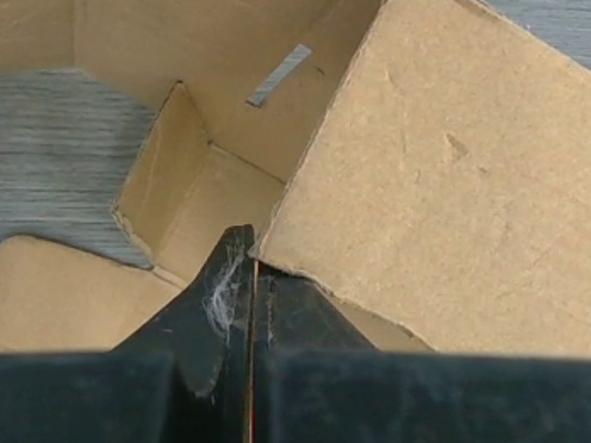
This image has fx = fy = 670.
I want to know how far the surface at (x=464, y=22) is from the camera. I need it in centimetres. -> 13 cm
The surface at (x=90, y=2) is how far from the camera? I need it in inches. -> 8 in
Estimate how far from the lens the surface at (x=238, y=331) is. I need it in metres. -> 0.09 m
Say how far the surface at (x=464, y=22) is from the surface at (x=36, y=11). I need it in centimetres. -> 15 cm
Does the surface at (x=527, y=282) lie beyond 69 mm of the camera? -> Yes
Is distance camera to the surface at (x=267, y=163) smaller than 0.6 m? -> Yes
